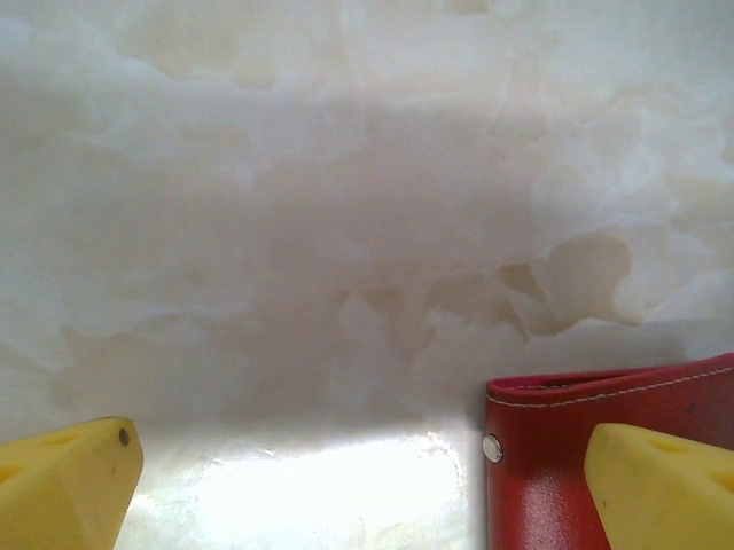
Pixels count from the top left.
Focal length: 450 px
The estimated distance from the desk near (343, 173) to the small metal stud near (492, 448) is 7.8 cm.
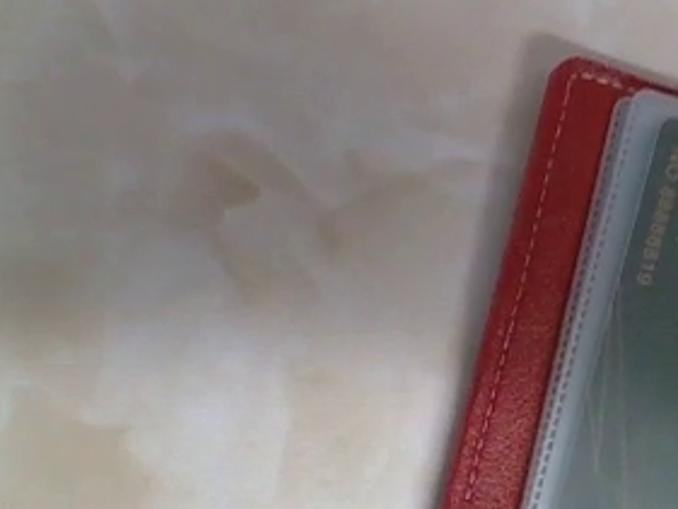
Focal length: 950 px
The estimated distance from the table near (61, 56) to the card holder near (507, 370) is 9.6 cm.
